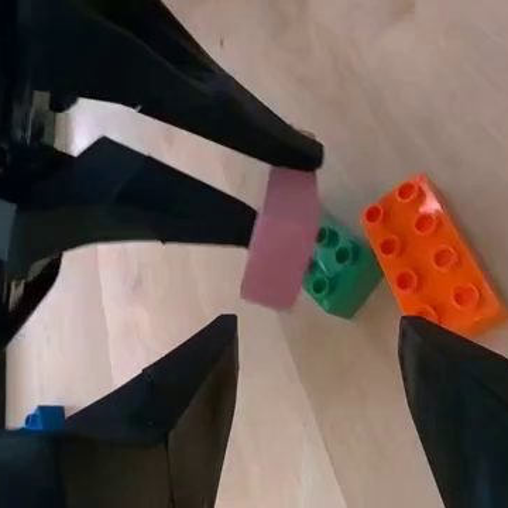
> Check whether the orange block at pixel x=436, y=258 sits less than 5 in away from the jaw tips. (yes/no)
Yes
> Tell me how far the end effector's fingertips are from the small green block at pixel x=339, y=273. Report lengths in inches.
I estimate 3.4 in.
